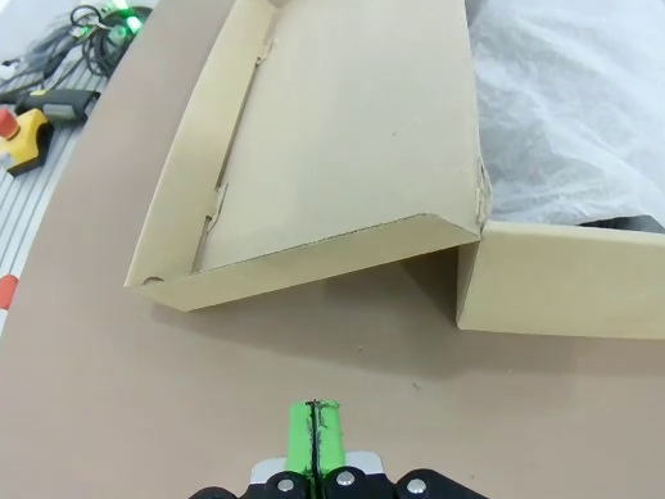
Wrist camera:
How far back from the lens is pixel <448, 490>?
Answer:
It's 0.095 m away.
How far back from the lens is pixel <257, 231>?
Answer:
It's 0.286 m away.
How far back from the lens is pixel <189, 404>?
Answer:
It's 0.272 m away.
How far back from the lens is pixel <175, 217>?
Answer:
It's 0.312 m away.
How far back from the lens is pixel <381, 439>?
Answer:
It's 0.245 m away.
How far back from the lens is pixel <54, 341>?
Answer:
It's 0.311 m away.
